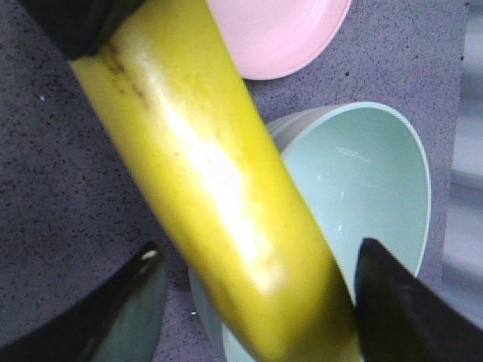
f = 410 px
From the camera's view, compared with the banana, is the pink plate at (280, 13) right or left? Format: JSON
Answer:
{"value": "right"}
Does the bowl at (355, 159) appear to the right of the jaws? Format: JSON
Answer:
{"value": true}
Gripper should approach the pink plate at (280, 13). Up or down in the image? Format: JSON
Answer:
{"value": "up"}
Looking at the banana, would the bowl at (355, 159) have to come closer to the camera or go farther from it to end up there? Format: JSON
Answer:
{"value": "closer"}
To get to the bowl at (355, 159), what vertical direction in the photo does the pink plate at (280, 13) need to move in? Format: JSON
Answer:
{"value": "down"}
When the banana is moved over to the pink plate at (280, 13), does it end up farther from the camera or closer to it? Format: JSON
Answer:
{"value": "farther"}
If someone slid the banana over to the pink plate at (280, 13), would it travel up or down in the frame? Format: JSON
Answer:
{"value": "up"}
